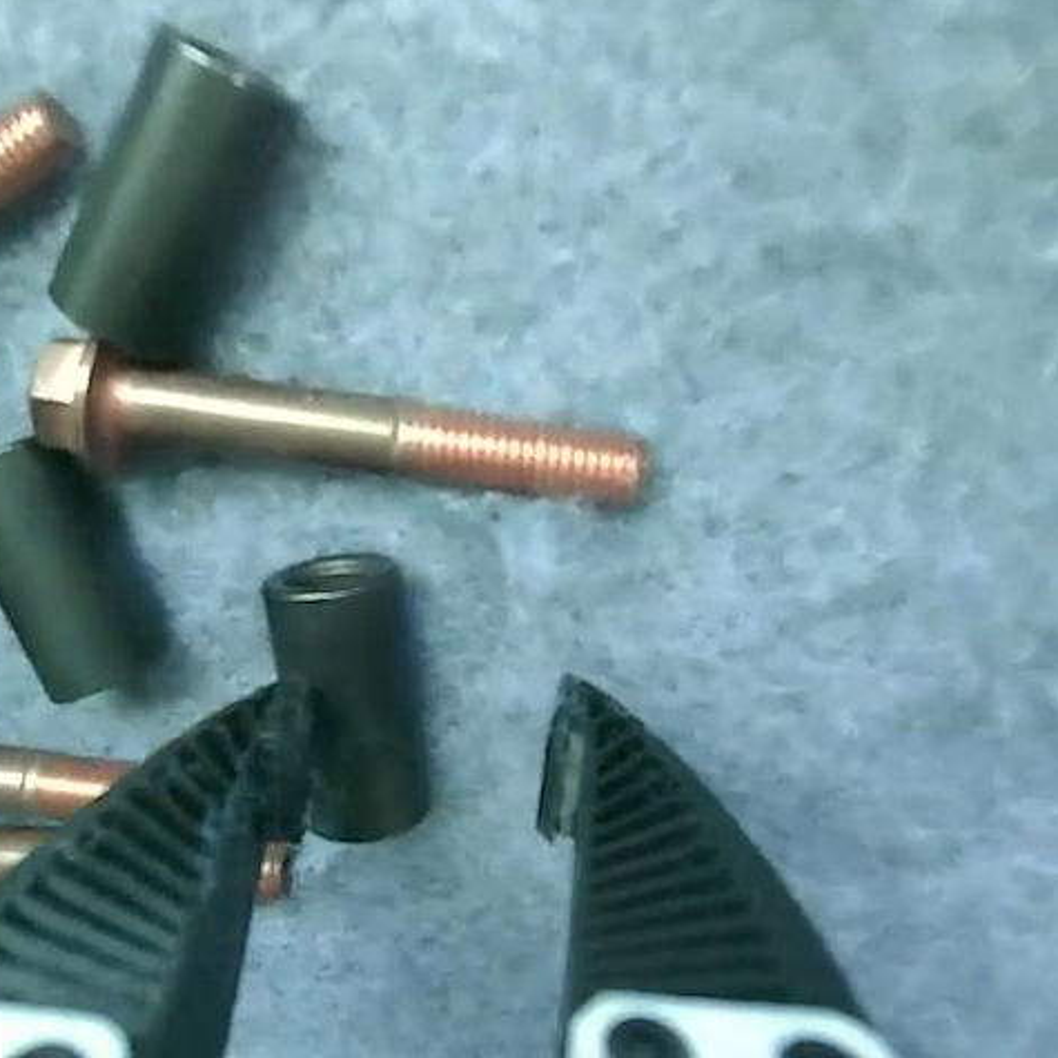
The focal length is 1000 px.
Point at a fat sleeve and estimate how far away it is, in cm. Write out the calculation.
Location: (172, 192)
Edges: (110, 341), (235, 61)
Size in pixels = sqrt((235 - 110)**2 + (341 - 61)**2) = 307 px
Physical size ~ 3.4 cm
Depth = focal length * physical size / size in pixels = 1000 * 3.4 / 307 = 11.1 cm
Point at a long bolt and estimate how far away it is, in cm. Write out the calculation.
Location: (339, 426)
Edges: (32, 395), (639, 496)
Size in pixels = sqrt((639 - 32)**2 + (496 - 395)**2) = 615 px
Physical size ~ 7.4 cm
Depth = focal length * physical size / size in pixels = 1000 * 7.4 / 615 = 12.0 cm
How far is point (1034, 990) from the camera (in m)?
0.127
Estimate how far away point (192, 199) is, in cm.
11.3
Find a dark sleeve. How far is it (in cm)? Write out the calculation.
Location: (348, 698)
Edges: (327, 555), (379, 837)
Size in pixels = sqrt((379 - 327)**2 + (837 - 555)**2) = 287 px
Physical size ~ 3.7 cm
Depth = focal length * physical size / size in pixels = 1000 * 3.7 / 287 = 12.9 cm
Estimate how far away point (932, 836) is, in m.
0.125
